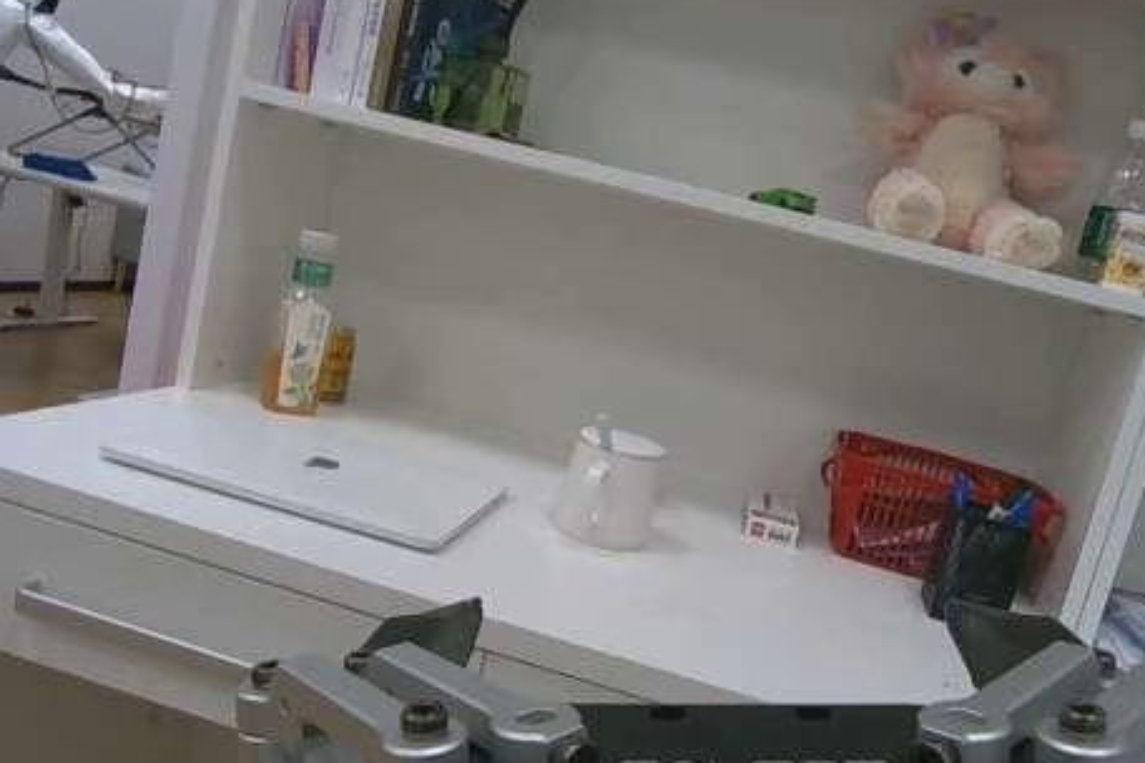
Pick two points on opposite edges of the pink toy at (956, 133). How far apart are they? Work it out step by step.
Physical size ≈ 20.2 cm
Edges: (878, 121), (1064, 150)
Apparent size = √((1064 - 878)² + (150 - 121)²) = 188 px
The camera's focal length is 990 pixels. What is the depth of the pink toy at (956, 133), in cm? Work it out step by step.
Distance from the camera = focal length × physical size / apparent size = 990 × 20.2 / 188 = 106.4 cm
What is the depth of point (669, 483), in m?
1.206
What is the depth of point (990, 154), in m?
1.051
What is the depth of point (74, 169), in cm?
357.5
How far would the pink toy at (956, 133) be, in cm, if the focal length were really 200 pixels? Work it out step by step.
Distance from the camera = focal length × physical size / apparent size = 200 × 20.2 / 188 = 21.5 cm
